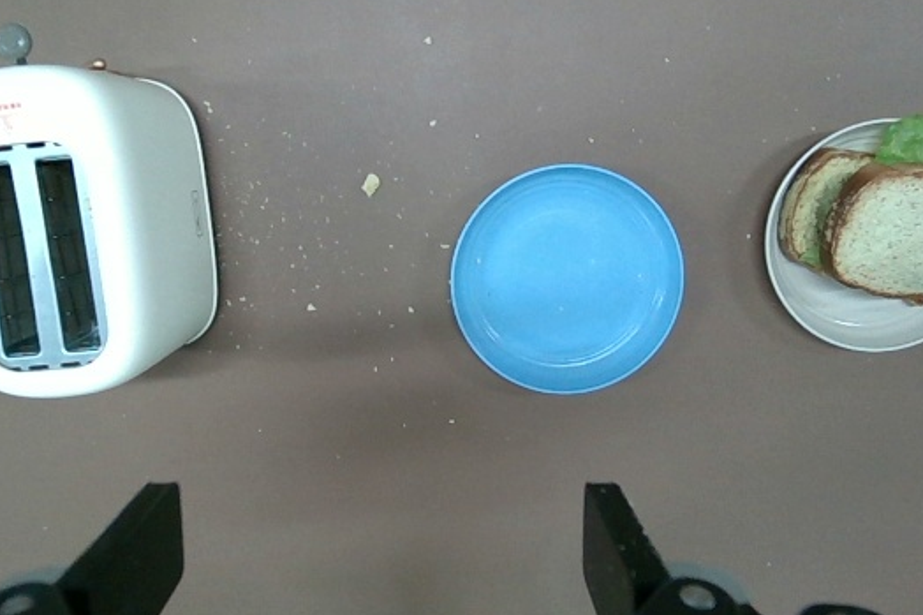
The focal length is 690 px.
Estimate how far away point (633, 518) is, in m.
0.128
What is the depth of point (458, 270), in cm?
59.3
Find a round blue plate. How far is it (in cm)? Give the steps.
Position in the image: (566, 277)
Edge pixels: (450, 279), (684, 279)
Span in the image = 684 - 450 = 234 px
True span: about 20.2 cm
Depth = focal length * true span / span in the image = 690 * 20.2 / 234 = 59.6 cm
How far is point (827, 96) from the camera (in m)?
0.588
